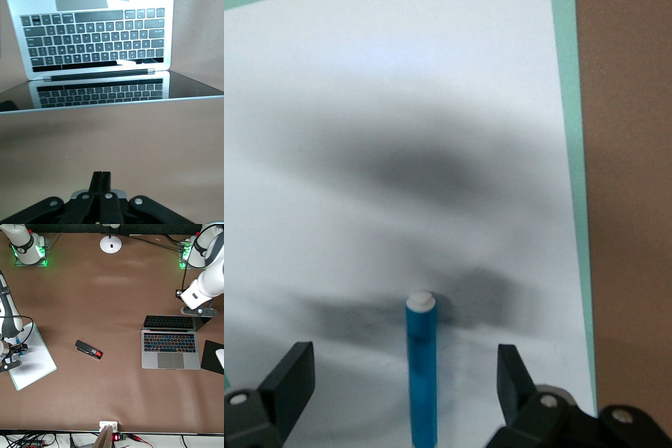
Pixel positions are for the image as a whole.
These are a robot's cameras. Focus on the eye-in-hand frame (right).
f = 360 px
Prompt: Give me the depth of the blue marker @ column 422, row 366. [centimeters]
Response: 19.4 cm

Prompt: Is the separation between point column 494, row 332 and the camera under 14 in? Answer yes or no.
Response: Yes

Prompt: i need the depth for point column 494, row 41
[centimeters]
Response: 15.9 cm

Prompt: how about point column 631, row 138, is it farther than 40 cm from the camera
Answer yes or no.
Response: No

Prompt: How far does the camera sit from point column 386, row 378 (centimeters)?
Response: 20.9 cm

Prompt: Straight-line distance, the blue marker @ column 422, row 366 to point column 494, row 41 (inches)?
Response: 6.5 in

